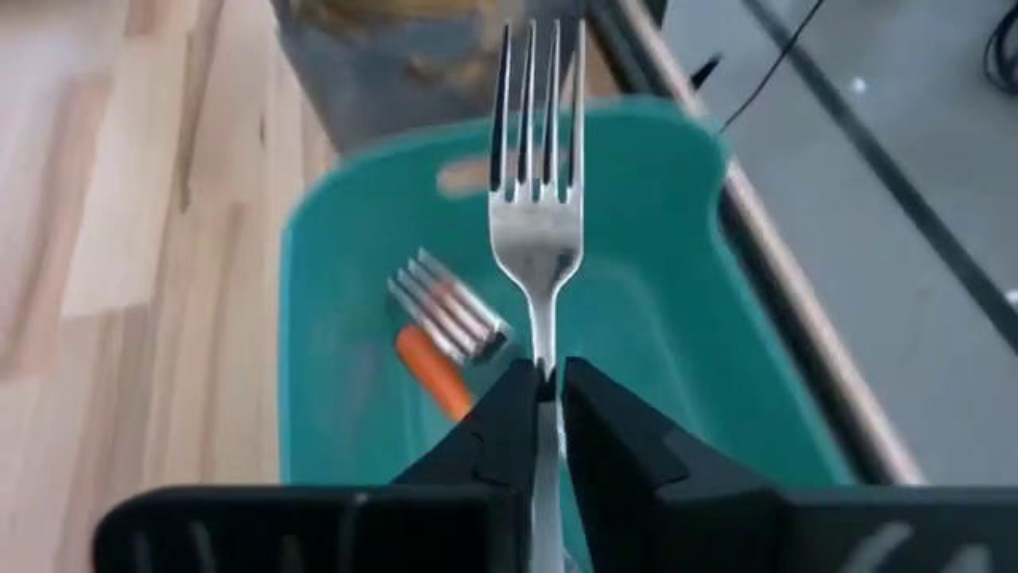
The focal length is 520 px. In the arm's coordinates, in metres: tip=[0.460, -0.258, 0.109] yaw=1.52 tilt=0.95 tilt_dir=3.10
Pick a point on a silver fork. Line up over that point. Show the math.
Silver fork: pixel (538, 237)
Spot straight below the gripper: (536, 485)
Offset right in the image ≈ -0.003 m
Offset up in the image ≈ 0.028 m
Image right, in the arm's axes = (cos(yaw), sin(yaw)) = (cos(1.52), sin(1.52)) = (0.051, 0.999)
Image up, in the arm's axes = (-sin(yaw), cos(yaw)) = (-0.999, 0.051)
Move = offset right · image right + offset up · image up = -0.003 · (0.051, 0.999) + 0.028 · (-0.999, 0.051) = (-0.028, -0.002) m
Target = tip + move = (0.460, -0.258) + (-0.028, -0.002) = (0.432, -0.260) m
Distance to move = √((-0.028)² + (-0.002)²) = 0.028 m
Lined up before moving (within 0.02 m)? 0.028 ≥ 0.02, so no
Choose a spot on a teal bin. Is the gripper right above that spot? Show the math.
Teal bin: pixel (668, 319)
Spot straight below the gripper: (536, 485)
Offset right in the image ≈ 0.056 m
Offset up in the image ≈ 0.063 m
Image right, in the arm's axes = (cos(yaw), sin(yaw)) = (cos(1.52), sin(1.52)) = (0.051, 0.999)
Image up, in the arm's axes = (-sin(yaw), cos(yaw)) = (-0.999, 0.051)
Move = offset right · image right + offset up · image up = 0.056 · (0.051, 0.999) + 0.063 · (-0.999, 0.051) = (-0.060, 0.059) m
Target = tip + move = (0.460, -0.258) + (-0.060, 0.059) = (0.400, -0.199) m
Distance to move = √((-0.060)² + 0.059²) = 0.084 m
Lined up (within 0.02 m)? 0.084 ≥ 0.02, so no
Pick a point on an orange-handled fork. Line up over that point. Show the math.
Orange-handled fork: pixel (438, 344)
Spot straight below the gripper: (536, 485)
Offset right in the image ≈ -0.040 m
Offset up in the image ≈ 0.053 m
Image right, in the arm's axes = (cos(yaw), sin(yaw)) = (cos(1.52), sin(1.52)) = (0.051, 0.999)
Image up, in the arm's axes = (-sin(yaw), cos(yaw)) = (-0.999, 0.051)
Move = offset right · image right + offset up · image up = -0.040 · (0.051, 0.999) + 0.053 · (-0.999, 0.051) = (-0.055, -0.037) m
Target = tip + move = (0.460, -0.258) + (-0.055, -0.037) = (0.405, -0.295) m
Distance to move = √((-0.055)² + (-0.037)²) = 0.066 m
Lined up before moving (within 0.02 m)? 0.066 ≥ 0.02, so no
